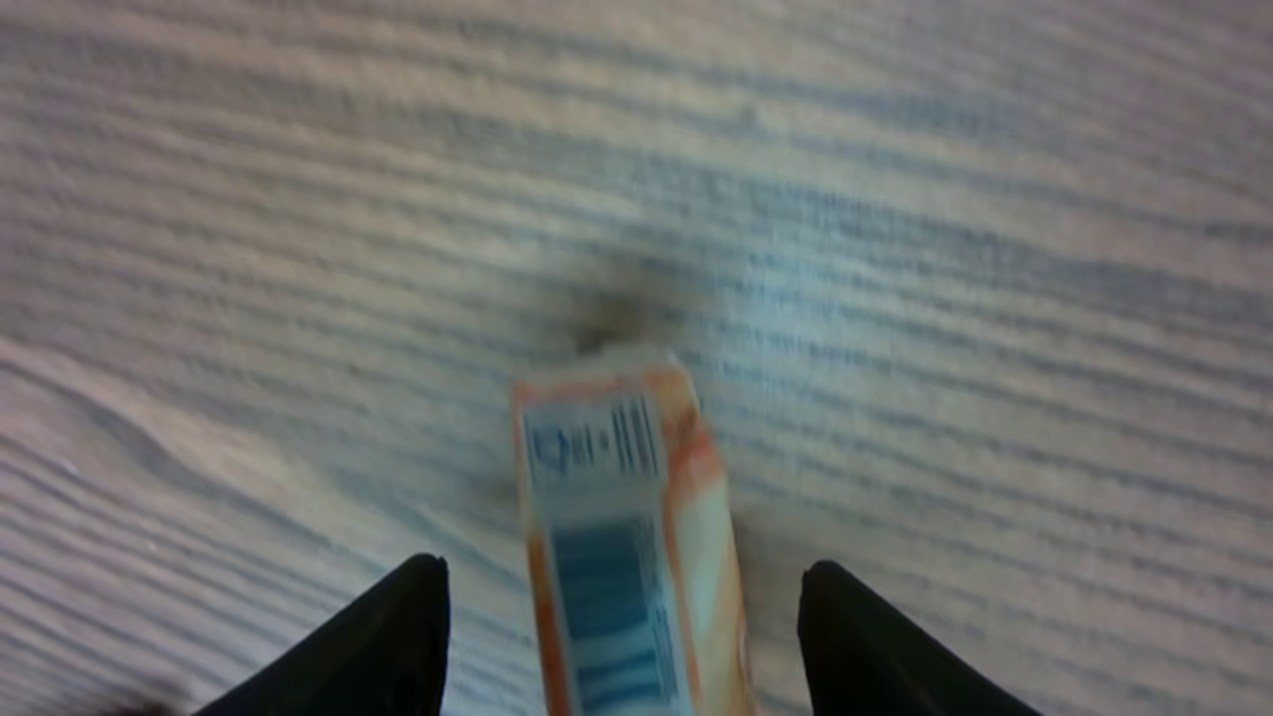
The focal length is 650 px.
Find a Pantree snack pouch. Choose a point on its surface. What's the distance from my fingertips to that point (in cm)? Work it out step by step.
Where the fingertips would meet: at (629, 592), depth ≈ 9.5 cm
Pantree snack pouch: at (621, 468), depth ≈ 7.8 cm
Ahead = object depth - fingertip depth = 7.8 - 9.5 = -1.7 cm
Right of the fingertips ≈ -0.1 cm
Down from the fingertips ≈ -2.1 cm
Total distance = sqrt(ahead^2 + right^2 + down^2) = sqrt((-1.7)^2 + (-0.1)^2 + (-2.1)^2) = 2.7 cm
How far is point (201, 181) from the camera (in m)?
0.14
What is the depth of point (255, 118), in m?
0.14
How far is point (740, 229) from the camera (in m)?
0.13
